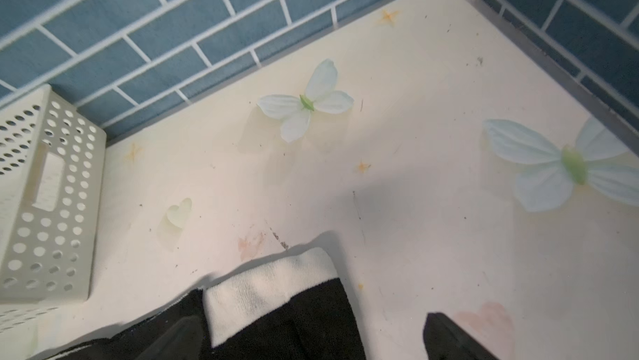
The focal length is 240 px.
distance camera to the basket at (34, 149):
25.4 cm.
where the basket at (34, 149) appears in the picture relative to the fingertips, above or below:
Above.
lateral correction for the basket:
Left.
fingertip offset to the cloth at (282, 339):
Left by 1.9 cm, then down by 10.2 cm, then forward by 5.9 cm.
